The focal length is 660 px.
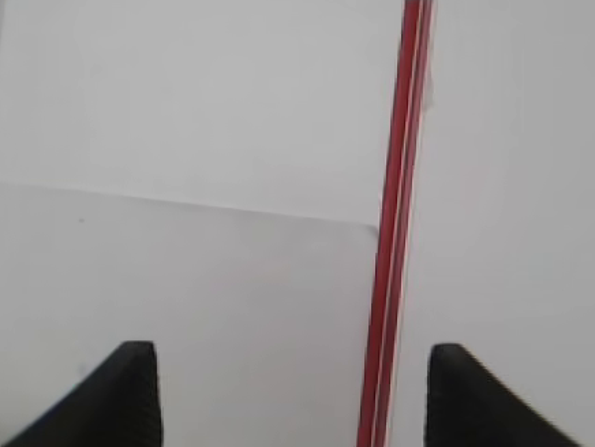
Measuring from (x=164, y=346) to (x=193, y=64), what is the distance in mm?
106

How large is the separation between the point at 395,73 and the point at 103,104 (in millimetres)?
111

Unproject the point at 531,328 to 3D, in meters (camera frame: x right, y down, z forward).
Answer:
(0.087, 0.039, 0.251)

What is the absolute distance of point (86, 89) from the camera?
0.824 ft

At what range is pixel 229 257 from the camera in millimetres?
251

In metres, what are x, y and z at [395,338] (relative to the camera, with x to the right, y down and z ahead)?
(0.037, 0.043, 0.251)

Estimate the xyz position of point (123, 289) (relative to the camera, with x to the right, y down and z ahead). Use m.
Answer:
(-0.065, 0.024, 0.250)

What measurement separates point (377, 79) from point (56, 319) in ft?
0.492

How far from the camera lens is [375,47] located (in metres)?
0.253

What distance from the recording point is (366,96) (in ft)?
0.827

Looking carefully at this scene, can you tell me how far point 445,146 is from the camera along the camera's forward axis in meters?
0.252

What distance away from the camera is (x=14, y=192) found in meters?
0.250

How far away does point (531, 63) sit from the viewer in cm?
25.3

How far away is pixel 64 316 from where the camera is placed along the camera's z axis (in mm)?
250

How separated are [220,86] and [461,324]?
0.128m

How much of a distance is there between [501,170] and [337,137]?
0.207ft

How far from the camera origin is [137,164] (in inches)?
9.88

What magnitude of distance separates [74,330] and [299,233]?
9.1 centimetres
